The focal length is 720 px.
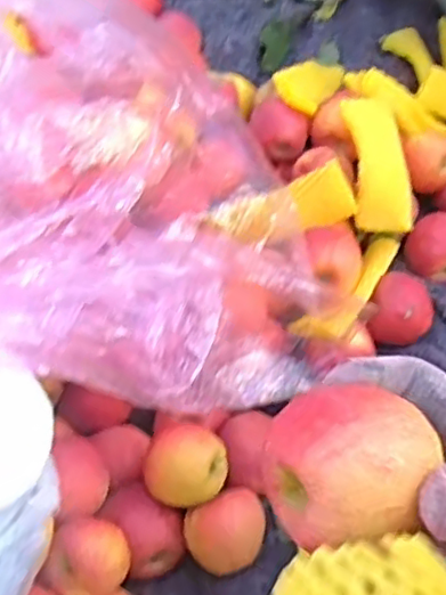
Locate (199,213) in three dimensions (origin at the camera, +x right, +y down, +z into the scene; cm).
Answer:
(-2.1, -7.5, 64.4)

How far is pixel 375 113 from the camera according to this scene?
0.81m

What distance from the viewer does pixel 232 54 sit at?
1.04 metres

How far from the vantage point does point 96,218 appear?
0.54m

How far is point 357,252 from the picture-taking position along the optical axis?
75.9cm

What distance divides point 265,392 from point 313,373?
0.06 metres

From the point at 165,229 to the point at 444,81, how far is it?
48.6cm

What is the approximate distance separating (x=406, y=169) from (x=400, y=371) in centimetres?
50.9

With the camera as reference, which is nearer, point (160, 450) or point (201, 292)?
point (201, 292)

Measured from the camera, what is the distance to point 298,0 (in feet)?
3.79

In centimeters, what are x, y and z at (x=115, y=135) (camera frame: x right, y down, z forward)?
(-7.8, -11.8, 52.2)

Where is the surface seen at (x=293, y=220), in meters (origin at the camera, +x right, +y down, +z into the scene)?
(0.070, -0.076, 0.704)

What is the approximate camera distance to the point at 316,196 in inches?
30.30

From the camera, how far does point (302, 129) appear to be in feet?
2.73

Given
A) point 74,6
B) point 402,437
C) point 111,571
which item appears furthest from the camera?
point 74,6

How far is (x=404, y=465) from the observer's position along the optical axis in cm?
28.1

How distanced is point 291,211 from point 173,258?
0.608 feet

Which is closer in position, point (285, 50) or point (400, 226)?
point (400, 226)

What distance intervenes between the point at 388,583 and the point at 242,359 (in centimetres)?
41.4

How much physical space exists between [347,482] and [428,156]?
60.7 cm

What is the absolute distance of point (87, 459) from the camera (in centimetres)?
66.8

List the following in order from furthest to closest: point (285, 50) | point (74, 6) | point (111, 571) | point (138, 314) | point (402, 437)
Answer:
point (285, 50)
point (74, 6)
point (111, 571)
point (138, 314)
point (402, 437)

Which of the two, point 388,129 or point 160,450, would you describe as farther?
point 388,129
